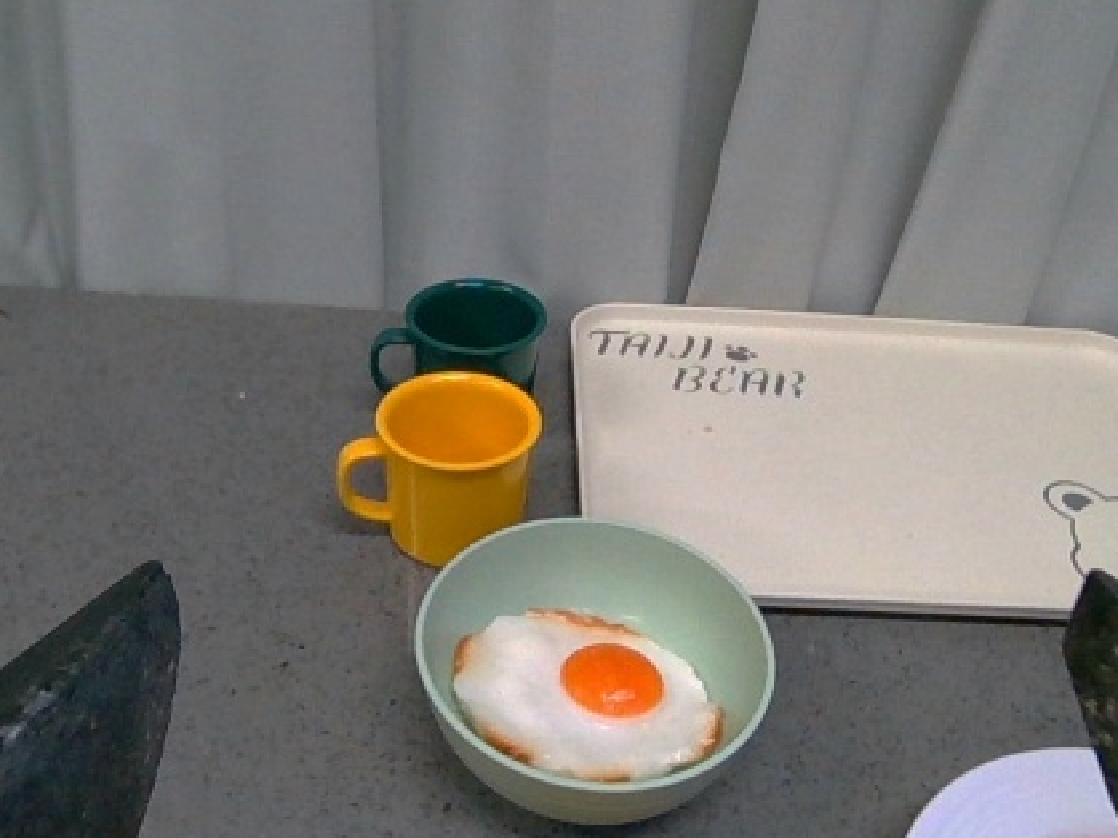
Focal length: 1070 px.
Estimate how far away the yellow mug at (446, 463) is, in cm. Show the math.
Physical span: about 9.3 cm
Endpoints: (392, 536), (508, 382)
Apparent span = sqrt((508 - 392)^2 + (536 - 382)^2) = 193 px
Depth = focal length * physical span / apparent span = 1070 * 9.3 / 193 = 51.6 cm
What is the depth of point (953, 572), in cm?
52.8
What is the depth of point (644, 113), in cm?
63.9
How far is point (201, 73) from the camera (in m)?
0.64
